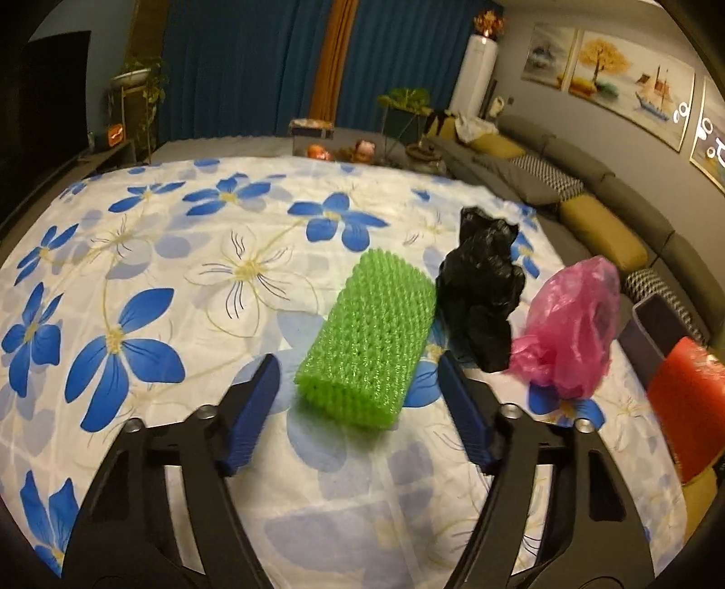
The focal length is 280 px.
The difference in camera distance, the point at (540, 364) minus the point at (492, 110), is -221 cm.
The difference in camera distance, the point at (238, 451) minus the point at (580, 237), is -118 cm.
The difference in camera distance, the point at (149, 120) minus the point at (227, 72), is -64 cm.
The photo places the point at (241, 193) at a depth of 27 cm.
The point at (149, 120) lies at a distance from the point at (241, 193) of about 202 cm.
